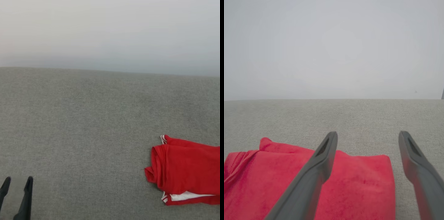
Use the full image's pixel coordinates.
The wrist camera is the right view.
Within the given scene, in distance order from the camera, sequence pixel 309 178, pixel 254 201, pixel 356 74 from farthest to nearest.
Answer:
pixel 356 74
pixel 254 201
pixel 309 178

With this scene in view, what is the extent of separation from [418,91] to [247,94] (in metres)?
0.731

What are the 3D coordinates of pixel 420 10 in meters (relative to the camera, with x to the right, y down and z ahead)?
(0.258, -0.304, 0.412)

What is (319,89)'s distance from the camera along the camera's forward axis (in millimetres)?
653

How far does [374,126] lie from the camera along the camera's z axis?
0.296m

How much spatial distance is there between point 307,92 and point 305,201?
62.9cm

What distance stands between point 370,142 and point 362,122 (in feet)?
0.208

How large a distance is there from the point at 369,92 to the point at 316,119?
1.062 ft

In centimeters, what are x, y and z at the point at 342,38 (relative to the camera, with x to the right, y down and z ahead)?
(2.8, -24.7, 52.3)

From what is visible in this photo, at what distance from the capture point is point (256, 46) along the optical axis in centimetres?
61.8

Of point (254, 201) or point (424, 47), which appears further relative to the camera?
point (424, 47)

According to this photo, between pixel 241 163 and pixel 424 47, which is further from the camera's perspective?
pixel 424 47

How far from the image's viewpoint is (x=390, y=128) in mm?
283

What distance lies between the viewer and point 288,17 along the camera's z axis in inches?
20.59

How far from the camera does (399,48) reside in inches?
19.19

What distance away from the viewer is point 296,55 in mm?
600

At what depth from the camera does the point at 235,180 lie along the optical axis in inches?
8.16
